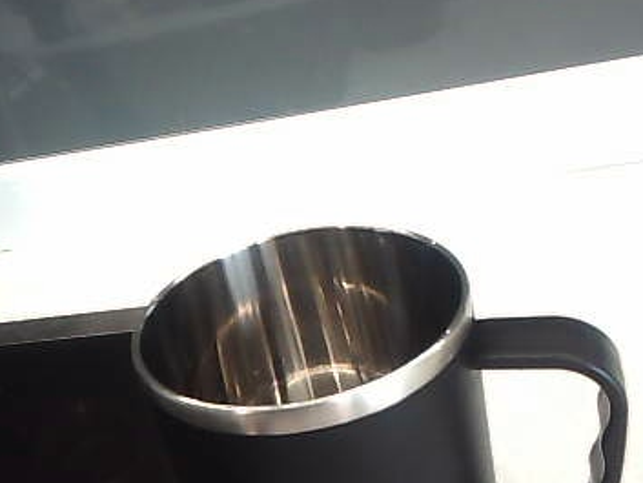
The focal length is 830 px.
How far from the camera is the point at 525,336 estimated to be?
19.1 cm

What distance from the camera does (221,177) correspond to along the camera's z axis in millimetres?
511

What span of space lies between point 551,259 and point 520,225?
42 millimetres

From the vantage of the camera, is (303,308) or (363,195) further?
(363,195)

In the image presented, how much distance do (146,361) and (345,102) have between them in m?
0.331

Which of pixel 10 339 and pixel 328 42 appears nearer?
pixel 10 339

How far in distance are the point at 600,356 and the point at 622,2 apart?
33.8 centimetres

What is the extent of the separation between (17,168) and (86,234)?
0.061 metres

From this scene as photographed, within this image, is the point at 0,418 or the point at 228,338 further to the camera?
the point at 0,418

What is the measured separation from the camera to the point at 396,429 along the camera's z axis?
17.4cm

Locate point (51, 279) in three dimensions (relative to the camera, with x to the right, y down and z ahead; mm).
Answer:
(-164, 23, 494)

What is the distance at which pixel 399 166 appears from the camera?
498mm

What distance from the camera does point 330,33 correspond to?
0.483m

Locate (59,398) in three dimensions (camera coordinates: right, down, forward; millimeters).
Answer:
(-137, 82, 423)

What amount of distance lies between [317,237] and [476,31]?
282mm

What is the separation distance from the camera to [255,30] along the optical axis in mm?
485

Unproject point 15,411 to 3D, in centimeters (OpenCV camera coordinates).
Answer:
(-16.2, 9.0, 42.8)

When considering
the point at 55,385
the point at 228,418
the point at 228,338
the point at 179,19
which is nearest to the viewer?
the point at 228,418

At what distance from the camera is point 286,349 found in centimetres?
24.6

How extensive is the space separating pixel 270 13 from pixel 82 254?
189mm

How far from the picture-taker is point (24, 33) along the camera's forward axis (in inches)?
19.50

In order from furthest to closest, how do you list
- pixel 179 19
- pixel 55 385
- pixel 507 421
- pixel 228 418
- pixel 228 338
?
1. pixel 179 19
2. pixel 55 385
3. pixel 507 421
4. pixel 228 338
5. pixel 228 418

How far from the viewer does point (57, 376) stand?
0.421m
